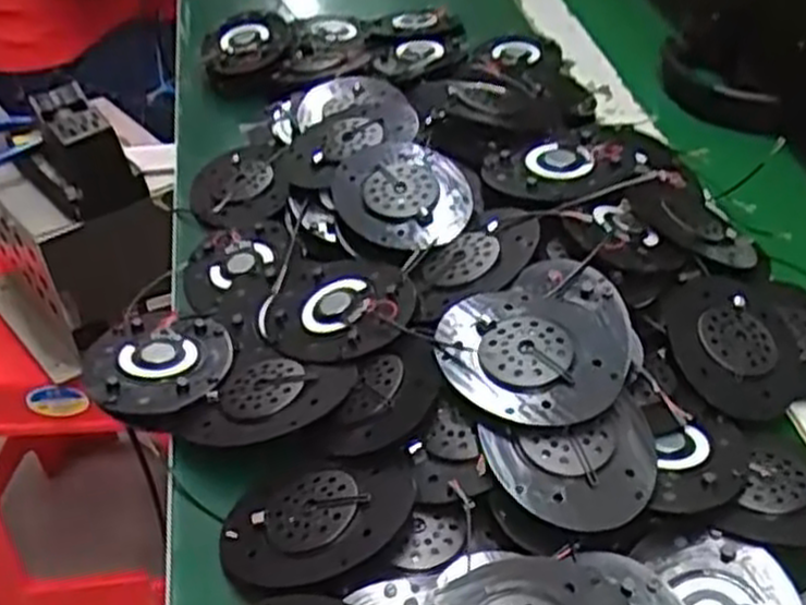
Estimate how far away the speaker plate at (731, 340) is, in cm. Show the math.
Endpoints: (731, 278), (731, 418)
Actual size ≈ 6.9 cm
Size in the image = 418 - 278 = 140 px
Focal length ≈ 860 px
Distance from the camera = focal length · actual size / size in the image = 860 · 6.9 / 140 = 42.4 cm
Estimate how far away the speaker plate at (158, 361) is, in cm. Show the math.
Endpoints: (87, 394), (232, 340)
Actual size ≈ 7.6 cm
Size in the image = √((232 - 87)² + (394 - 340)²) = 155 px
Distance from the camera = focal length · actual size / size in the image = 860 · 7.6 / 155 = 42.2 cm
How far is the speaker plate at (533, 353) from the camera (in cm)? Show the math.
Endpoints: (433, 338), (632, 338)
Actual size ≈ 8.8 cm
Size in the image = 632 - 433 = 199 px
Distance from the camera = focal length · actual size / size in the image = 860 · 8.8 / 199 = 38.0 cm
